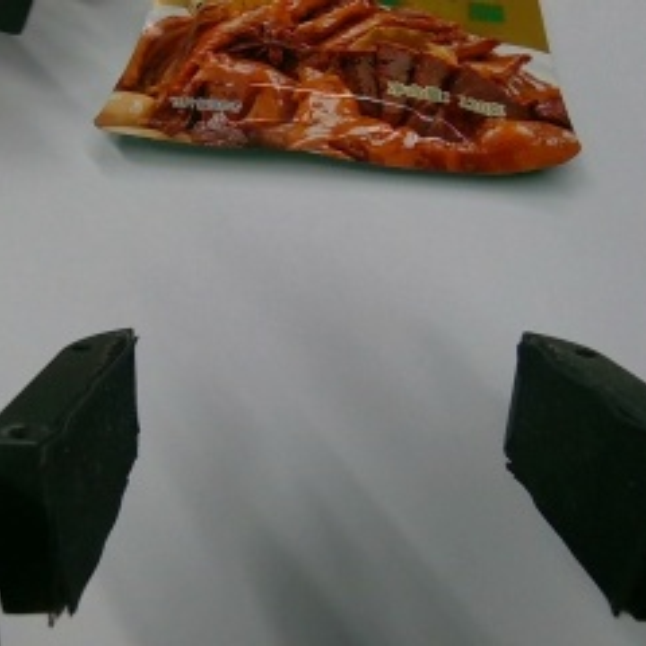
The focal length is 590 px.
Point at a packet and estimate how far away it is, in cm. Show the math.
Position in the image: (343, 79)
Endpoints: (117, 87), (555, 87)
Size in pixels = 555 - 117 = 438 px
Real size: about 16.1 cm
Depth = focal length * real size / size in pixels = 590 * 16.1 / 438 = 21.7 cm
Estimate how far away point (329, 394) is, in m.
0.157
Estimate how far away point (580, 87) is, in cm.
22.1
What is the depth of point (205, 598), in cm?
13.2
